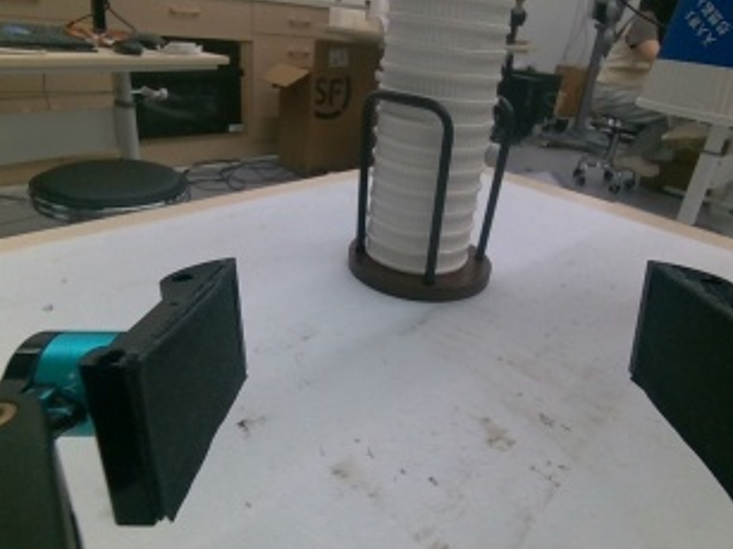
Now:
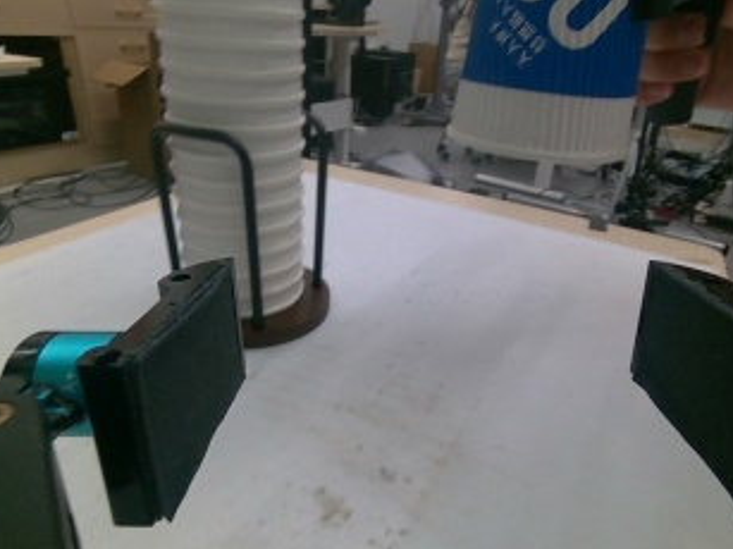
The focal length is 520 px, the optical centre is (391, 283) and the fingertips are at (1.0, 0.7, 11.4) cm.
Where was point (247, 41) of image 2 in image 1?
[466, 23]
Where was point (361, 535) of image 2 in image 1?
[523, 461]
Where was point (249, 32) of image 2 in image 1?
[469, 14]
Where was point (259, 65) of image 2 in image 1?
[472, 44]
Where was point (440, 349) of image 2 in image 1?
[595, 330]
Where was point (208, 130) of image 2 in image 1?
[420, 97]
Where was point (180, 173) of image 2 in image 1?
[383, 136]
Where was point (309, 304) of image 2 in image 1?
[470, 273]
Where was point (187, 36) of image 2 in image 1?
[414, 17]
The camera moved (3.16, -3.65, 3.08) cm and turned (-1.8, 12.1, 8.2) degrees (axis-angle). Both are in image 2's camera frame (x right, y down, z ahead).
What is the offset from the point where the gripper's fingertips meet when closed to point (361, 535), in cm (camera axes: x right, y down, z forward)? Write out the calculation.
In image 1: (523, 461)
Lens distortion: small
With the camera's turn undone = (523, 461) rotated by (1.8, -12.1, -8.2) degrees = (432, 425)
Shift in y = 425 - 535 = -110 px
Pixels from centre = 425 - 283 = 142 px
Depth = (focal length * move down - pixels from centre * move ahead) / shift = (520 * (-3.65) - 142 * 3.08) / (-110) = (-1898 - 437.36) / (-110) = -2335.36 / (-110) = 21.2 cm
Right of the camera = (x - centre x) * depth / focal length = (361 - 391) * 21.2 / 520 = -1.2 cm
Down from the camera = (y - centre y) * depth / focal length = (535 - 283) * 21.2 / 520 = 10.3 cm
Offset = (right, down, depth) - fingertips = (-1.2, 10.3, 21.2) - (1.0, 0.7, 11.4) = (-2.2, 9.6, 9.8) cm
Between the fingers? no
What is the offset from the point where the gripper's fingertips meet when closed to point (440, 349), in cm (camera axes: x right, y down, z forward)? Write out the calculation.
In image 1: (595, 330)
Lens distortion: small
With the camera's turn undone = (595, 330) rotated by (1.8, -12.1, -8.2) degrees = (480, 291)
Shift in y = 291 - 349 = -58 px
Pixels from centre = 291 - 283 = 8 px
Depth = (focal length * move down - pixels from centre * move ahead) / shift = (520 * (-3.65) - 8 * 3.08) / (-58) = (-1898 - 24.64) / (-58) = -1922.64 / (-58) = 33.1 cm
Right of the camera = (x - centre x) * depth / focal length = (440 - 391) * 33.1 / 520 = 3.1 cm
Down from the camera = (y - centre y) * depth / focal length = (349 - 283) * 33.1 / 520 = 4.2 cm
Offset = (right, down, depth) - fingertips = (3.1, 4.2, 33.1) - (1.0, 0.7, 11.4) = (2.1, 3.5, 21.7) cm
Between the fingers? no
